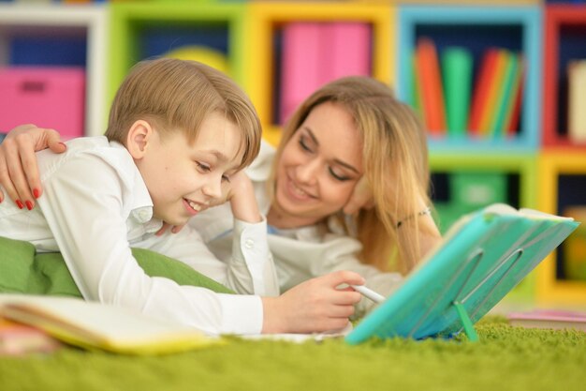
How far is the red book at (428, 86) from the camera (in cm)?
281.4
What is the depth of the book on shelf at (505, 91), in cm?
280.1
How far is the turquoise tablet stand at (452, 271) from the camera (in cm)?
97.1
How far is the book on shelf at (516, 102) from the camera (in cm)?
282.0
